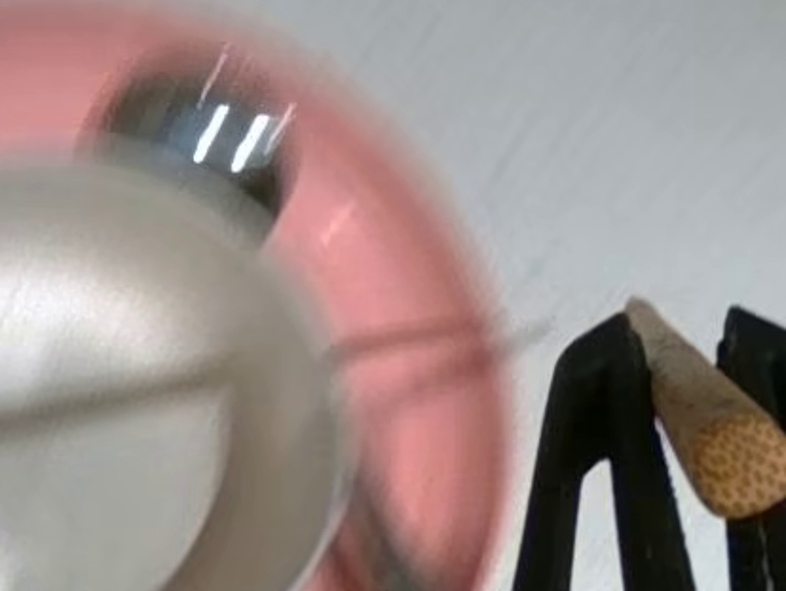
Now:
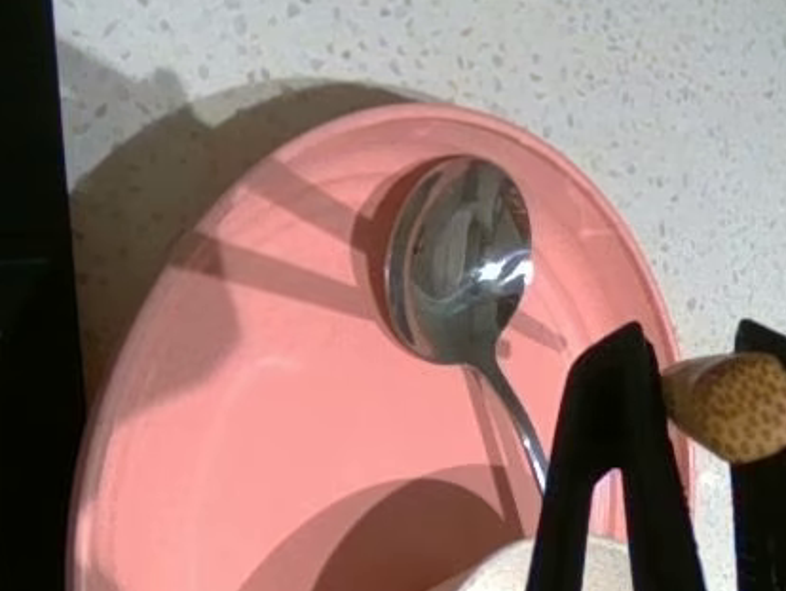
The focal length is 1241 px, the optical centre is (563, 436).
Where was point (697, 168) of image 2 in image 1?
[533, 132]
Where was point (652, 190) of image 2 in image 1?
[472, 148]
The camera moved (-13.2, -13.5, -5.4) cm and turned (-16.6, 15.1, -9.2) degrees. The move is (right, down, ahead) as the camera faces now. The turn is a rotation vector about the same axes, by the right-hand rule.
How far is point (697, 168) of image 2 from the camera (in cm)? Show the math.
In image 1: (533, 132)
Lens distortion: small
With the camera's turn undone = (533, 132) rotated by (16.6, -15.1, 9.2) degrees = (260, -344)
Disparity in y = -344 - 168 = -512 px
Pixels from centre = -344 - 436 = -780 px
Depth = (focal length * move down - pixels from centre * move ahead) / disparity = (1241 * (-13.5) - (-780) * (-5.4)) / (-512) = (-16753.5 - 4212) / (-512) = -20965.5 / (-512) = 40.9 cm
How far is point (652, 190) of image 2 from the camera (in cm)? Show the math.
In image 1: (472, 148)
Lens distortion: small
With the camera's turn undone = (472, 148) rotated by (16.6, -15.1, 9.2) degrees = (184, -344)
Disparity in y = -344 - 190 = -534 px
Pixels from centre = -344 - 436 = -780 px
Depth = (focal length * move down - pixels from centre * move ahead) / disparity = (1241 * (-13.5) - (-780) * (-5.4)) / (-534) = (-16753.5 - 4212) / (-534) = -20965.5 / (-534) = 39.3 cm
